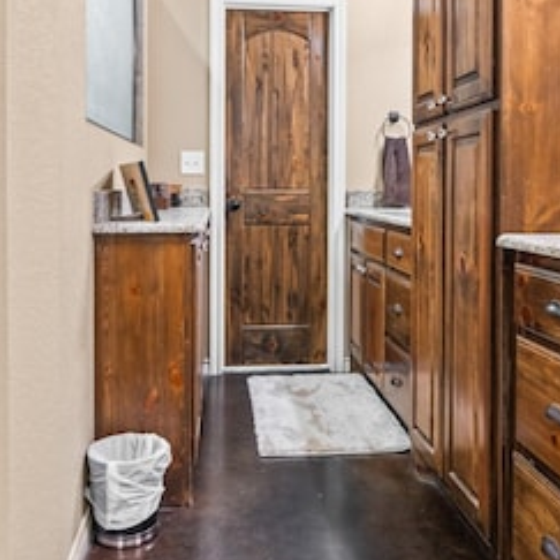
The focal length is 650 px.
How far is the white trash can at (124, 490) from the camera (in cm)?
190.2
